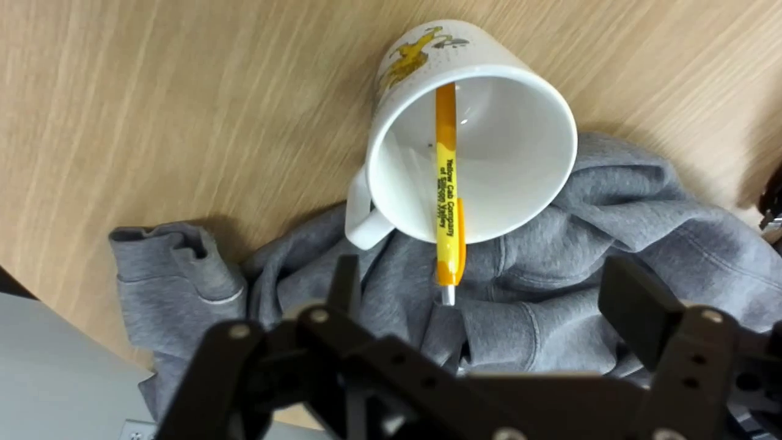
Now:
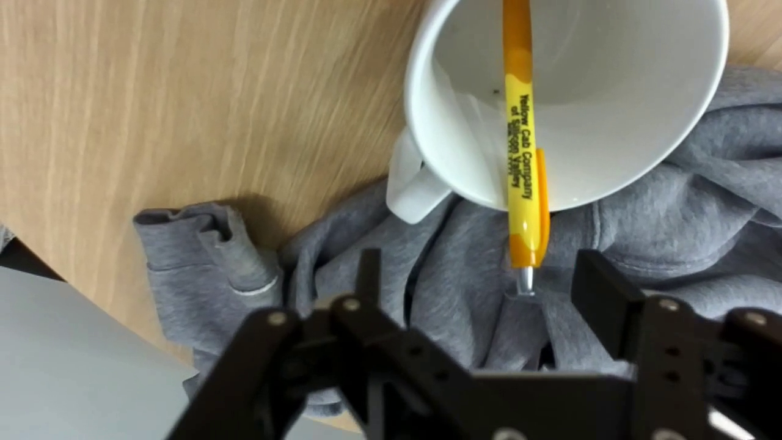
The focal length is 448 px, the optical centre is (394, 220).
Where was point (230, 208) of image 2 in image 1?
[203, 228]
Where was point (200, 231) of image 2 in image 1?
[173, 248]
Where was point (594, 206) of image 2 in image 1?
[500, 236]
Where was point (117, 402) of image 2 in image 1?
[34, 413]
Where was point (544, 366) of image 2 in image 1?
[463, 358]
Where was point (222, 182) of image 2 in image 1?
[195, 205]
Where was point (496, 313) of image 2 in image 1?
[427, 317]
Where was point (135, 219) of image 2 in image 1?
[111, 236]
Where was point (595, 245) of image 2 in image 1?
[501, 264]
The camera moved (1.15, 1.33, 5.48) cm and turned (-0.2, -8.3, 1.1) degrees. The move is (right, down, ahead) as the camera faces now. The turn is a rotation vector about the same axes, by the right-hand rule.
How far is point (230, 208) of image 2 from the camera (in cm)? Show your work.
Same point in image 1: (203, 228)
Lens distortion: small
Without the rotation = (203, 228) rotated by (0.2, 8.3, -1.1) degrees = (276, 229)
Shift in x = 276 - 230 = 46 px
Pixels from centre = 276 - 394 = -118 px
Depth = (focal length * move right - pixels from centre * move ahead) / shift = (448 * 1.15 - (-118) * 5.48) / 46 = (515.2 - (-646.64)) / 46 = 1161.84 / 46 = 25.3 cm
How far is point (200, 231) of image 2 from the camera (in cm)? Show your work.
Same point in image 1: (173, 248)
Lens distortion: small
Without the rotation = (173, 248) rotated by (0.2, 8.3, -1.1) degrees = (249, 248)
Shift in x = 249 - 200 = 49 px
Pixels from centre = 249 - 394 = -145 px
Depth = (focal length * move right - pixels from centre * move ahead) / shift = (448 * 1.15 - (-145) * 5.48) / 49 = (515.2 - (-794.6)) / 49 = 1309.8 / 49 = 26.7 cm
